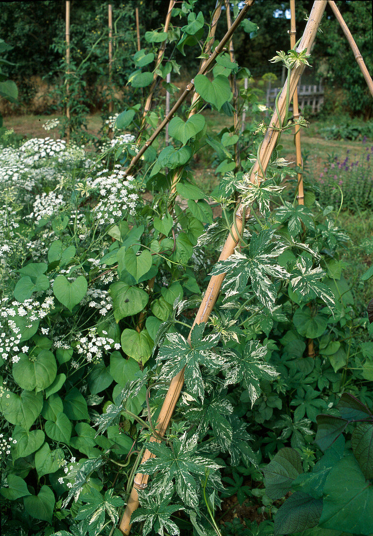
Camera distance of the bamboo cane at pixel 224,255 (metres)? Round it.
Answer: 1.21 metres
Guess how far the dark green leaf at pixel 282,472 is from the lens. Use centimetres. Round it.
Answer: 118 centimetres
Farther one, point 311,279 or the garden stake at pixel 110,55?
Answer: the garden stake at pixel 110,55
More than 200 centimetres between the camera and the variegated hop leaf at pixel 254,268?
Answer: no
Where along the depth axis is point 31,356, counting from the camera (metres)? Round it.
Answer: 1.52 metres
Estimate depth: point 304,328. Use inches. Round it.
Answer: 68 inches
